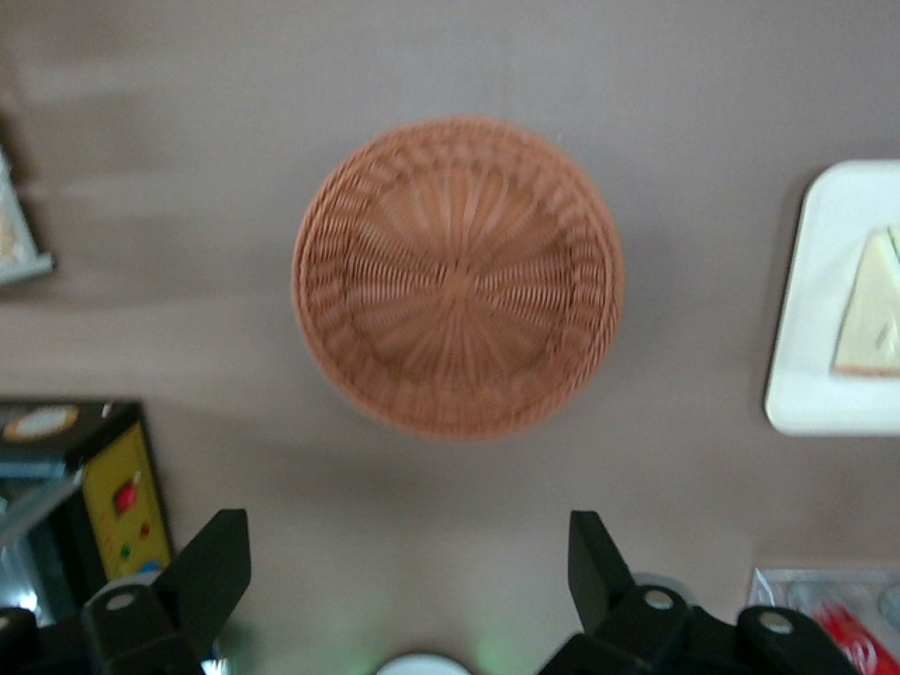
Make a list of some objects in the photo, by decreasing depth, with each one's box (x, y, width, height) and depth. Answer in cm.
1. clear plastic package: [748, 568, 152, 107], 63.7 cm
2. round wicker basket: [292, 117, 332, 323], 52.5 cm
3. black and yellow box: [0, 399, 172, 221], 49.9 cm
4. white rectangular plate: [765, 160, 135, 276], 49.4 cm

